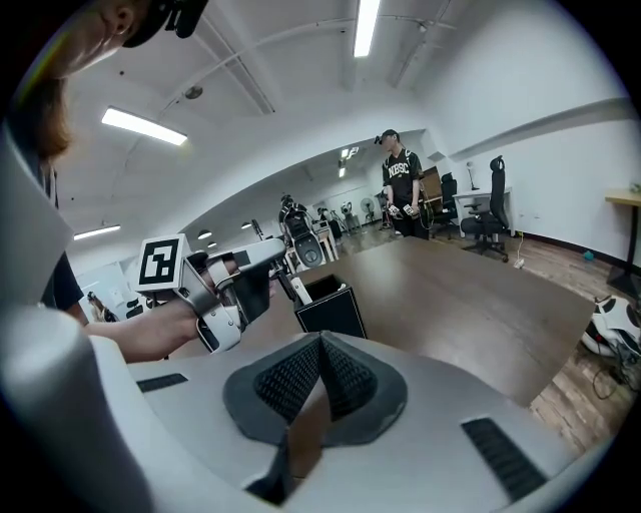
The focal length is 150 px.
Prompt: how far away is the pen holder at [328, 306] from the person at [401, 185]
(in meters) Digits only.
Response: 1.74

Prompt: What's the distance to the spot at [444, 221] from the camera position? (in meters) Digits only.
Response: 2.52

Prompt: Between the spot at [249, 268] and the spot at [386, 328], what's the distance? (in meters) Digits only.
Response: 0.25

